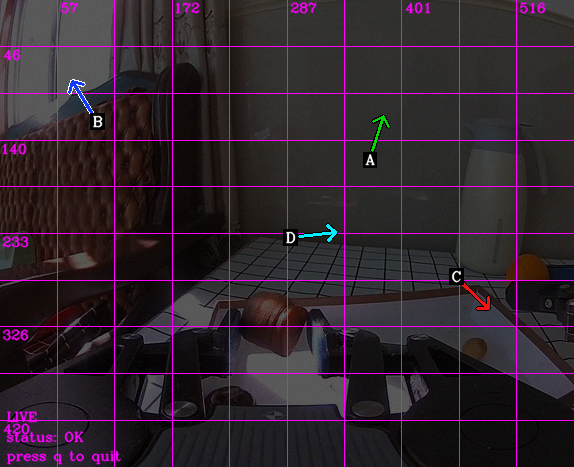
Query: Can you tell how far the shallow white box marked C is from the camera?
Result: approximately 32.4cm
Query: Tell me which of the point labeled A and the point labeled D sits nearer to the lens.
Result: the point labeled A
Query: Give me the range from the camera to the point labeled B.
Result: approximately 98.3cm
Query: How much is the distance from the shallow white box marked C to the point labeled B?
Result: approximately 148.1cm
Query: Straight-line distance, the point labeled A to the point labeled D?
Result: approximately 26.9cm
